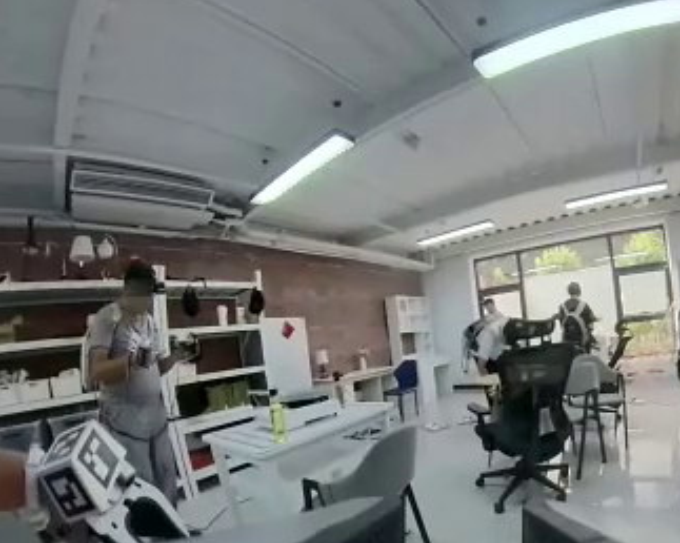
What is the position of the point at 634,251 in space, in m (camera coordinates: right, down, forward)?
(4.032, -0.532, 3.263)

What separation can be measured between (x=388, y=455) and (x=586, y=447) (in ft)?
6.75

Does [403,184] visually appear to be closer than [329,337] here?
Yes

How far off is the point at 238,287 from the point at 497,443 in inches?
111.83

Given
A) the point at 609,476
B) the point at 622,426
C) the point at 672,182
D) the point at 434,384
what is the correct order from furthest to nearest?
the point at 434,384 → the point at 672,182 → the point at 622,426 → the point at 609,476

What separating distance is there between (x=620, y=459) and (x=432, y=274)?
422.5 centimetres

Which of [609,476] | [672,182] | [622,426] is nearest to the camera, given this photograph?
[609,476]

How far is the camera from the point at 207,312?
371.0cm

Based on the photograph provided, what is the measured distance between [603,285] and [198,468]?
539.7 centimetres

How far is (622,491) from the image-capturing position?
3.416ft

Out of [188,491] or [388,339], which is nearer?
[188,491]

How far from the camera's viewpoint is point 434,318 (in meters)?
5.28

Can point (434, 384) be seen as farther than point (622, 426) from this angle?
Yes

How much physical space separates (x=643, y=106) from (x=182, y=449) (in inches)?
188.23

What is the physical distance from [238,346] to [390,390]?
200.7 centimetres

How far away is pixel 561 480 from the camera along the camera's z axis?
141.9 centimetres

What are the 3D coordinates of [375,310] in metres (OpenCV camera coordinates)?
(0.583, 0.644, 5.405)

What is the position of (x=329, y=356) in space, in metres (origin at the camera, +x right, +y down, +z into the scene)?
(-0.185, 1.204, 4.611)

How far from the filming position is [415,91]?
211.2cm

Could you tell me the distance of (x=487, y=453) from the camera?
7.246 feet

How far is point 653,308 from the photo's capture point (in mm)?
2954

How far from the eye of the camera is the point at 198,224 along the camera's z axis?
11.928ft

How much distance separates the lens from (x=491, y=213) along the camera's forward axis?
13.734 feet
